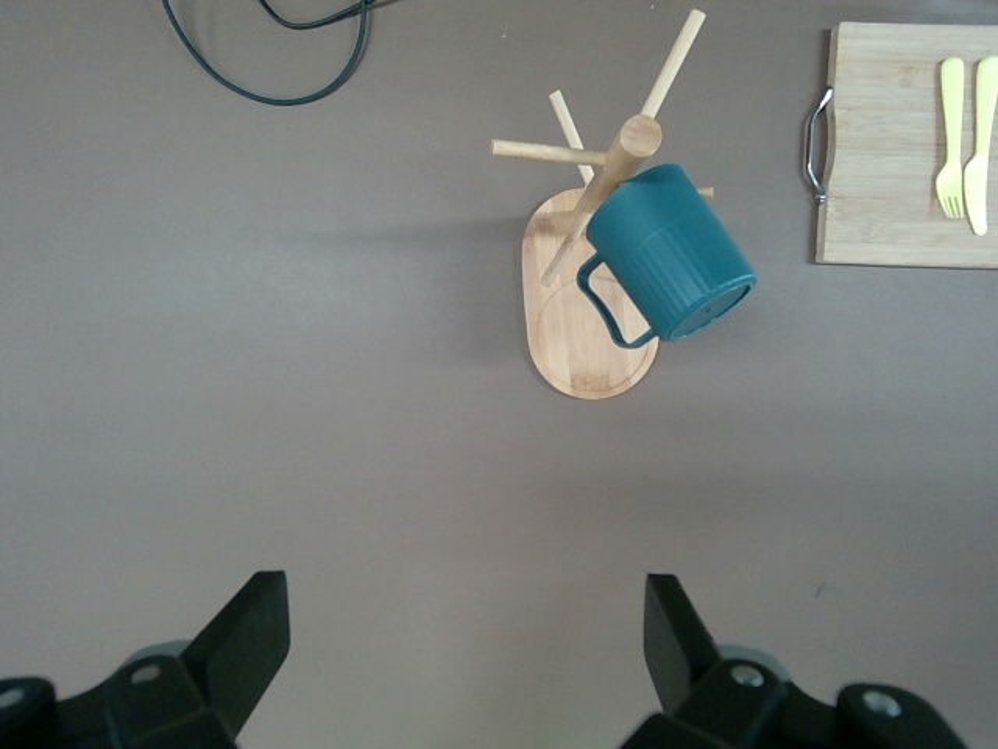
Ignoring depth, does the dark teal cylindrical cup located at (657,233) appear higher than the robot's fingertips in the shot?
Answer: yes
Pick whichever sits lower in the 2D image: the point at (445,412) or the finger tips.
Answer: the finger tips
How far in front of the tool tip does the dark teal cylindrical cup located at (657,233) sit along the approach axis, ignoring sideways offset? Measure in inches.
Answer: 8.1 inches
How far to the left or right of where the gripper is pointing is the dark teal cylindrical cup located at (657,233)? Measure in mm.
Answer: 101 millimetres to the right
